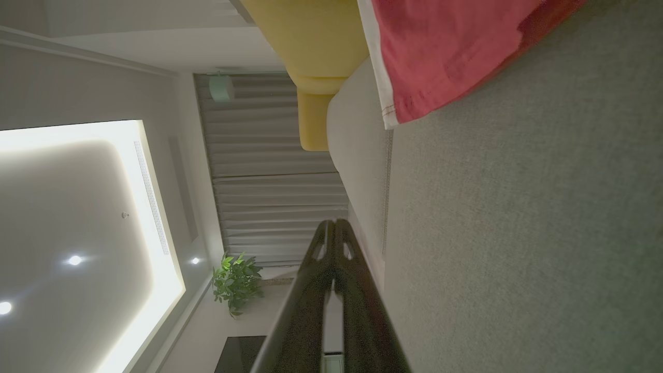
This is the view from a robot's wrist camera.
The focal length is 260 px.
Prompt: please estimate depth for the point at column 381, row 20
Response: I'd estimate 177 mm.

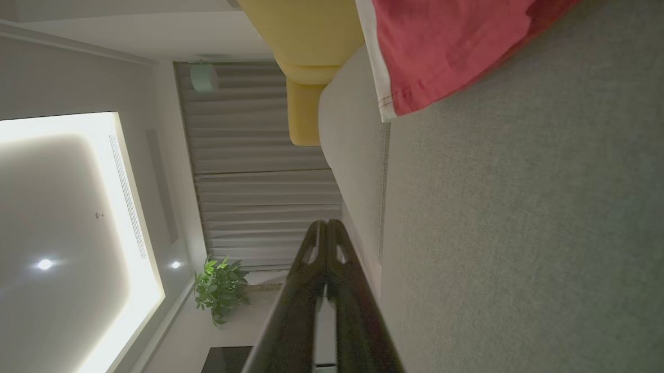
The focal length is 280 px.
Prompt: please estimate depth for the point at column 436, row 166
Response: I'd estimate 240 mm.

